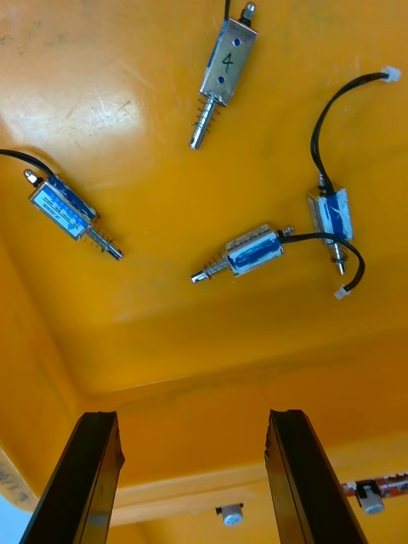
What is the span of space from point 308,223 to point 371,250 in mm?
43

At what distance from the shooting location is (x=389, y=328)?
21.3 cm

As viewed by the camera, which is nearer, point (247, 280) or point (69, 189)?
point (69, 189)

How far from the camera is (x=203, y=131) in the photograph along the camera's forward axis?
15.2cm

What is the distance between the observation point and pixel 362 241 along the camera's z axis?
0.189 meters

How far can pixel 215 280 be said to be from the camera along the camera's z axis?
0.195m

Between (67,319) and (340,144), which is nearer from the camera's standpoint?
(340,144)

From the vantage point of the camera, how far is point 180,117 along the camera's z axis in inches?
6.24

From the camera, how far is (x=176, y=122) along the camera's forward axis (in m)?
0.159

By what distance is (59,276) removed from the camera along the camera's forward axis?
190 millimetres

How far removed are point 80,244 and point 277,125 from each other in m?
0.119

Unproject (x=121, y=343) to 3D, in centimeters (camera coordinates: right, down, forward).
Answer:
(-4.7, 5.1, 21.1)

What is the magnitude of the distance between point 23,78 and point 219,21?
91mm

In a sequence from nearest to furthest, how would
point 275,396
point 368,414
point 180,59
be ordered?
point 180,59 → point 368,414 → point 275,396

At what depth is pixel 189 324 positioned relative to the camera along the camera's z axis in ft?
0.679

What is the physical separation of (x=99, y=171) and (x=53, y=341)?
11.1 cm

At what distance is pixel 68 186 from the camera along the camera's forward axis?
166mm

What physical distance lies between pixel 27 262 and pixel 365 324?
0.208 m

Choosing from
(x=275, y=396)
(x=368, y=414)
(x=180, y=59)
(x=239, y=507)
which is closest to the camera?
(x=180, y=59)

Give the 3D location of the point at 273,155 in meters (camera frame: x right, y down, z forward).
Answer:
(0.039, -0.054, 0.168)

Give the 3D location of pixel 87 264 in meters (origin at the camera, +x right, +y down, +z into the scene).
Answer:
(-0.061, 0.001, 0.188)

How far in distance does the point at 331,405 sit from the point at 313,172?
128mm

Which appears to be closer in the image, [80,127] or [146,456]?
[80,127]
